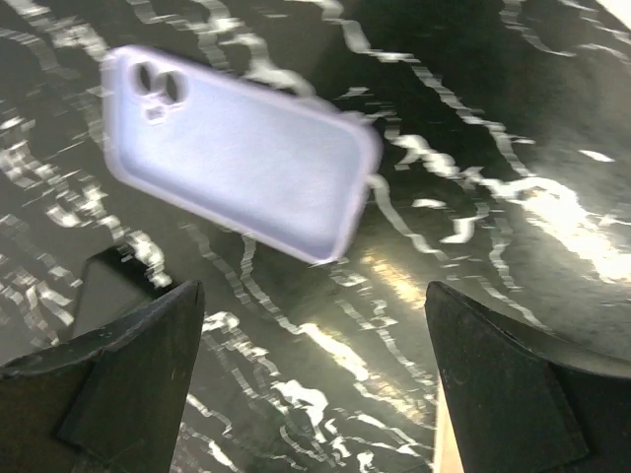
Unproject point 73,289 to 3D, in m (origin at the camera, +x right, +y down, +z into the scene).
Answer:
(-0.200, 0.039, 0.311)

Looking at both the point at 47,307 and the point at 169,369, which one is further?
the point at 47,307

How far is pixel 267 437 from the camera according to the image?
0.300 m

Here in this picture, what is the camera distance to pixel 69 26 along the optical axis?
8.50 inches

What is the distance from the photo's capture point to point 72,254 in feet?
0.964

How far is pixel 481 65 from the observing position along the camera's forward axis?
0.515 feet

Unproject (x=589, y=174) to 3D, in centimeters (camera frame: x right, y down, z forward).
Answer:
(11.2, -2.7, 15.9)

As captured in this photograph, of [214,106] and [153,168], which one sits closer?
[214,106]

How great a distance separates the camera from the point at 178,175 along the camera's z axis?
0.230 m

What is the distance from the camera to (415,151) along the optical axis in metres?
0.179

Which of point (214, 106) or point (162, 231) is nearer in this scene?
point (214, 106)

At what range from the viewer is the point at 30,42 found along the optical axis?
0.230 meters

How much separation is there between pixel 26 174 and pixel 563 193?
338mm

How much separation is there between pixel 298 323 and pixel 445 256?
0.101 meters

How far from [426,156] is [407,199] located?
2.3cm

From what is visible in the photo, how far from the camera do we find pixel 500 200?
175 mm

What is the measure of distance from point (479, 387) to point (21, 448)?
97mm

